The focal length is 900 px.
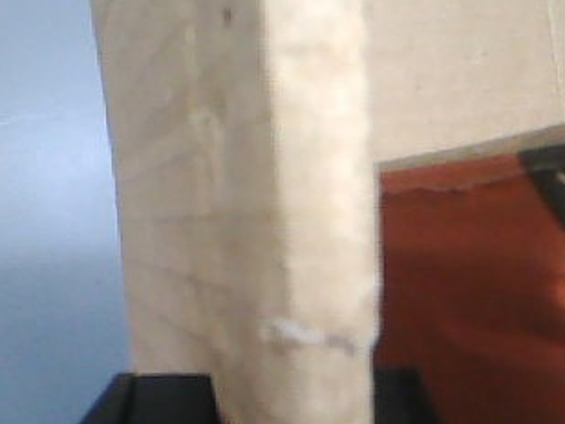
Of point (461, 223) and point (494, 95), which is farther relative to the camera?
point (494, 95)

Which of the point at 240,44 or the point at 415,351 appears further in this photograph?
the point at 415,351

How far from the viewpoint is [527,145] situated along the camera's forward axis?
0.509 ft

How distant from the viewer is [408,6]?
0.295 meters

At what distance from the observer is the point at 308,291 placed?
89mm

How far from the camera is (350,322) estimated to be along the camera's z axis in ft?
0.295

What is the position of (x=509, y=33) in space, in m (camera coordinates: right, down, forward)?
(0.074, -0.058, 0.297)

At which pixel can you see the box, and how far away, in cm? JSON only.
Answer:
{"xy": [236, 48], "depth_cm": 9.5}

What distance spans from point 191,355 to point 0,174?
1.292 m

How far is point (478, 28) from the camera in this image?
29.4cm

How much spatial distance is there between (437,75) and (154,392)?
0.679 ft

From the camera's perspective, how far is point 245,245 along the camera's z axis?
0.099 m

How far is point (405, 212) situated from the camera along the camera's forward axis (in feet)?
0.654

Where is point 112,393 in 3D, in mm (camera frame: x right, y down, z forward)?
(-20, 22, 109)

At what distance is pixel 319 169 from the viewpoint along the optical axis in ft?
0.295

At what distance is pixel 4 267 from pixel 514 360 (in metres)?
1.214
